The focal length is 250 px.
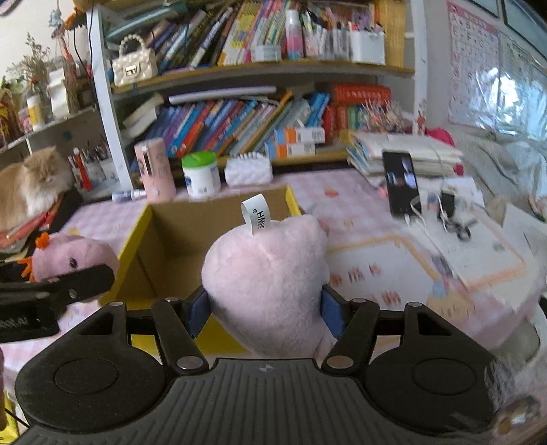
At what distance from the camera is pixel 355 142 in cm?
68.1

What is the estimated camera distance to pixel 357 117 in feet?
2.583

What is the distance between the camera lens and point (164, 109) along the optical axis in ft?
2.205

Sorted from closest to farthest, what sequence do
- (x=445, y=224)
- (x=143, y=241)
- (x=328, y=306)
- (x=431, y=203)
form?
(x=328, y=306) → (x=143, y=241) → (x=445, y=224) → (x=431, y=203)

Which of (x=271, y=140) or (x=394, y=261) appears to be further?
(x=271, y=140)

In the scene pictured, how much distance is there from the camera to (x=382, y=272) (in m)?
0.386

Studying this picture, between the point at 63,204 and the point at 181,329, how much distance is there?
32.44 inches

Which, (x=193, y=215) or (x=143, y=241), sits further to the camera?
(x=193, y=215)

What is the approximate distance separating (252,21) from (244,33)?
4.8cm

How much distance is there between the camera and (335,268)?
0.408 metres

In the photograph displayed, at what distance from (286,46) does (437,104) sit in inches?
33.37

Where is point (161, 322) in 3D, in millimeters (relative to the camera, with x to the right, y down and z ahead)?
(-33, 31, 75)

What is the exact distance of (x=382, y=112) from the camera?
0.708 meters

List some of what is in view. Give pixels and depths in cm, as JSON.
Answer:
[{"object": "paler plush", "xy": [267, 291], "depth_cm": 11.0}]

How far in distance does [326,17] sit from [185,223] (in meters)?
0.636

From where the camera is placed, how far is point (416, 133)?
0.691m

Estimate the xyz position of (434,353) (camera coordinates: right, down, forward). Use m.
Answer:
(0.047, 0.035, 0.053)

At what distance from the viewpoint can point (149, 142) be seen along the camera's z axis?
0.587 meters
